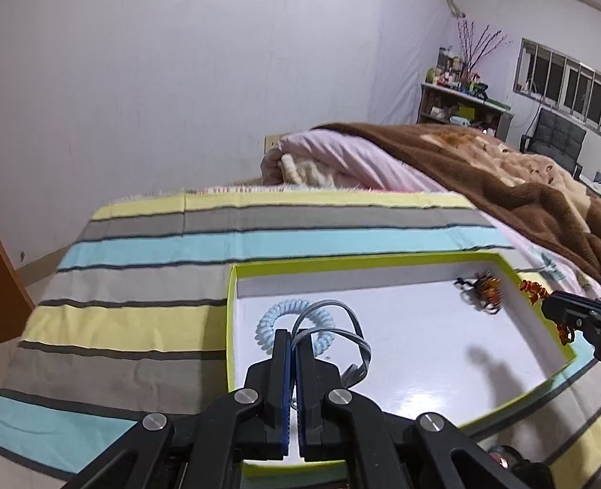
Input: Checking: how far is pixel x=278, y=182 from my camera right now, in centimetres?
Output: 73.1cm
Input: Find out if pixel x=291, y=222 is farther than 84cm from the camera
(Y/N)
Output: N
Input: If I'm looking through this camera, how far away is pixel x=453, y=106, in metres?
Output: 2.085m
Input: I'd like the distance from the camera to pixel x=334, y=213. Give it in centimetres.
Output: 37.0cm
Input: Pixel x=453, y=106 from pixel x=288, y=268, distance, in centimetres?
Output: 257.1cm
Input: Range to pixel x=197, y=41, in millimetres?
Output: 922mm
